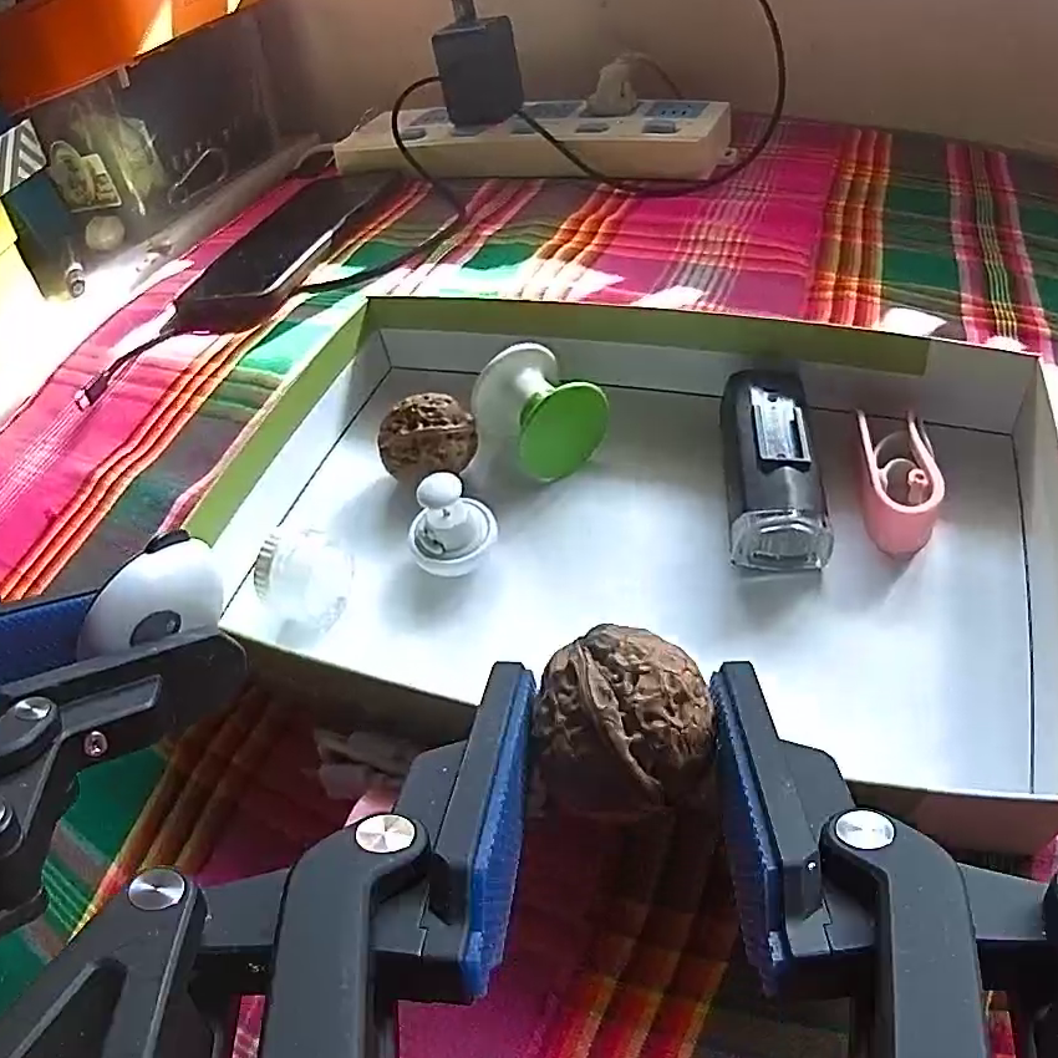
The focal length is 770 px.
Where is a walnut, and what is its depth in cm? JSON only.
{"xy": [622, 737], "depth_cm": 10.1}
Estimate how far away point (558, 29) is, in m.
0.47
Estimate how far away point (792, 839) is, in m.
0.08
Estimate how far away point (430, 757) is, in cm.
9.6
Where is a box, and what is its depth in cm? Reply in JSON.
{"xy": [1056, 768], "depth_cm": 14.5}
